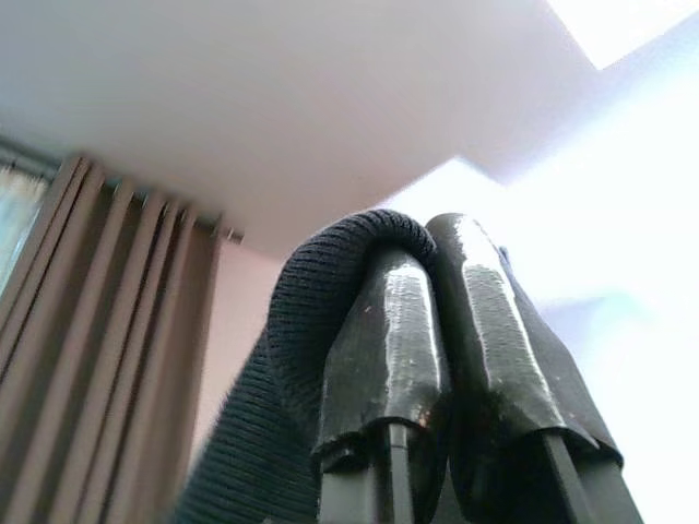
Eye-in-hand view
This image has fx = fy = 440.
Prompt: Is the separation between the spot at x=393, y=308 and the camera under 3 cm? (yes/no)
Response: No

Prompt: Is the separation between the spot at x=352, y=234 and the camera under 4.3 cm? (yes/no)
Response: No

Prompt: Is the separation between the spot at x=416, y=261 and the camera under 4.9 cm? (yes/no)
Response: No

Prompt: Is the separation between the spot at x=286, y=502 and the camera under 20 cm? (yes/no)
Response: Yes

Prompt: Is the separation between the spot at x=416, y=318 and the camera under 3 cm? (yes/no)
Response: No

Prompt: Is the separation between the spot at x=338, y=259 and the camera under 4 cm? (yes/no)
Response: No

